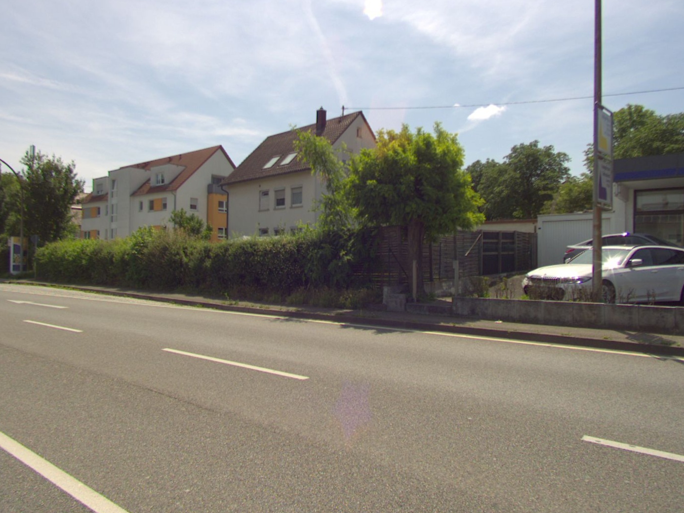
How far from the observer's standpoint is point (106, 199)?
188ft

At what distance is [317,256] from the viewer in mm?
12894

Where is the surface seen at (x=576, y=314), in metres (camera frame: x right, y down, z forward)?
(4.22, 1.02, 9.22)

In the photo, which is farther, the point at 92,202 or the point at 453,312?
the point at 92,202

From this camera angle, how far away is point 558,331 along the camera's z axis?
8.65 metres

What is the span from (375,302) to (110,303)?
946cm

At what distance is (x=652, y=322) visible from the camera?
8.56 m

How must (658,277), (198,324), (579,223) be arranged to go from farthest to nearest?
(579,223) → (658,277) → (198,324)

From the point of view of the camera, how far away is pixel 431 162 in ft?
38.4

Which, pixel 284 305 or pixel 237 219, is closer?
pixel 284 305

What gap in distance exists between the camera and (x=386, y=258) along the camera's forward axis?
1307 centimetres

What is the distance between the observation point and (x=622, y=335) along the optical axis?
26.6 ft

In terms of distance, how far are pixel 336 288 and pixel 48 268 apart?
82.1 ft

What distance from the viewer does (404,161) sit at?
11.3 metres

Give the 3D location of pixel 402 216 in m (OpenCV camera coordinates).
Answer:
(1.39, -0.90, 11.54)

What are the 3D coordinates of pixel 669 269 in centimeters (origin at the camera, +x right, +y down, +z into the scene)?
(739, 29, 1165)

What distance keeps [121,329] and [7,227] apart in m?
35.1

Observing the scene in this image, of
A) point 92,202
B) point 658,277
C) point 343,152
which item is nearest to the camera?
point 658,277

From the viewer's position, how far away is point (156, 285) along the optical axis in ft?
65.1

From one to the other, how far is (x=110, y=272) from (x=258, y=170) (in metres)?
17.0

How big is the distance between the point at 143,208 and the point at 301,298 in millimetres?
44645

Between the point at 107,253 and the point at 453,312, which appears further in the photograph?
the point at 107,253

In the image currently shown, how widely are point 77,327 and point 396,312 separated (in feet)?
23.2
